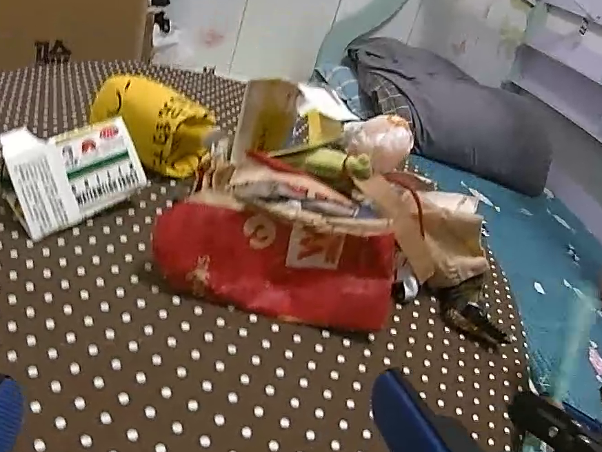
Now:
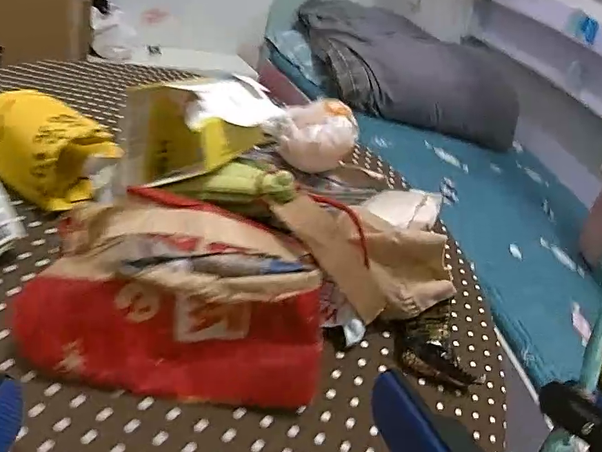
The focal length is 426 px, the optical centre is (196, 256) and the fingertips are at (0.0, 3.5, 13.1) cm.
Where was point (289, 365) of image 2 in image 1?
[368, 295]
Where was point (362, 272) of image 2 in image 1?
[419, 242]
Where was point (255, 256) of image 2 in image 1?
[347, 206]
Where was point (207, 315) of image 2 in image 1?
[313, 244]
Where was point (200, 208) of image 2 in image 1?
[301, 174]
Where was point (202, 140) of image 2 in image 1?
[304, 124]
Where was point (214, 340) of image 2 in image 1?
[314, 268]
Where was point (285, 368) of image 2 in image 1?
[364, 297]
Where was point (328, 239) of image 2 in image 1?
[395, 211]
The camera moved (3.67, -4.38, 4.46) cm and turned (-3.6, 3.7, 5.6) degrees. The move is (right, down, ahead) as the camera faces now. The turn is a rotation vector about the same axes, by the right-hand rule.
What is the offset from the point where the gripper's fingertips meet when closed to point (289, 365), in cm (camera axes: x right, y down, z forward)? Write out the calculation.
Same point in image 1: (368, 295)
Lens distortion: small
With the camera's turn undone = (368, 295) rotated by (3.6, -3.7, -5.6) degrees = (338, 252)
Disparity in y = 252 - 365 = -113 px
Pixels from centre = 252 - 256 = -4 px
Depth = (focal length · move down - pixels from centre · move ahead) / disparity = (426 · (-4.38) - (-4) · 4.46) / (-113) = (-1865.88 - (-17.84)) / (-113) = -1848.04 / (-113) = 16.4 cm
Right of the camera ≈ 3.8 cm
Down from the camera ≈ 4.4 cm
Offset = (right, down, depth) - fingertips = (3.8, 4.4, 16.4) - (0.0, 3.5, 13.1) = (3.8, 0.9, 3.3) cm
Between the fingers? no
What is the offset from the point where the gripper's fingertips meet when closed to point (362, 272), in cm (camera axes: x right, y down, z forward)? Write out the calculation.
Same point in image 1: (419, 242)
Lens distortion: too large to triangulate
Depth ≈ 18.6 cm
Right of the camera ≈ 7.7 cm
Down from the camera ≈ 0.8 cm
Offset = (right, down, depth) - fingertips = (7.7, 0.8, 18.6) - (0.0, 3.5, 13.1) = (7.7, -2.7, 5.5) cm
Between the fingers? no
